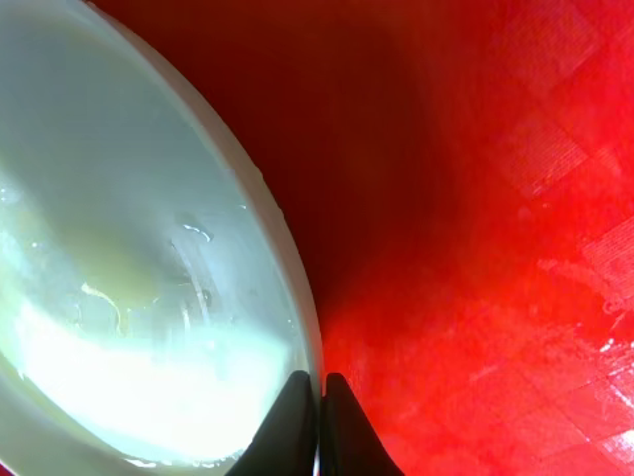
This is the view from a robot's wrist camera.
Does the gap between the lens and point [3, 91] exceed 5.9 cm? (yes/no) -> yes
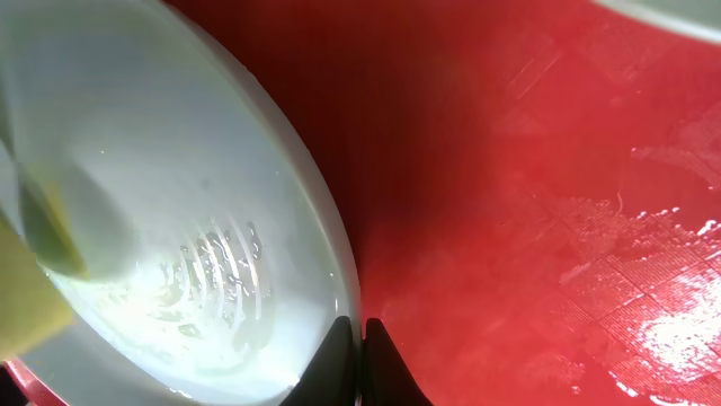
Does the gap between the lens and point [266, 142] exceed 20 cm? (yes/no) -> no
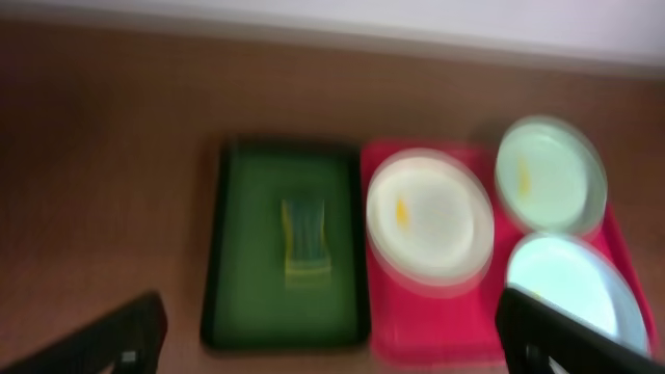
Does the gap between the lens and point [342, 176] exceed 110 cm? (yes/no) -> no
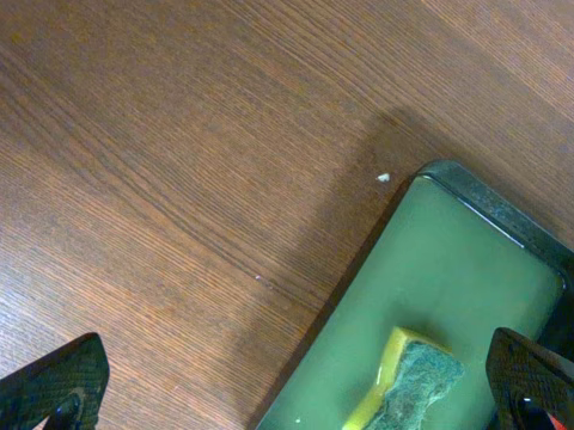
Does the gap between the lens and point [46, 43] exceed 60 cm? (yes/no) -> no
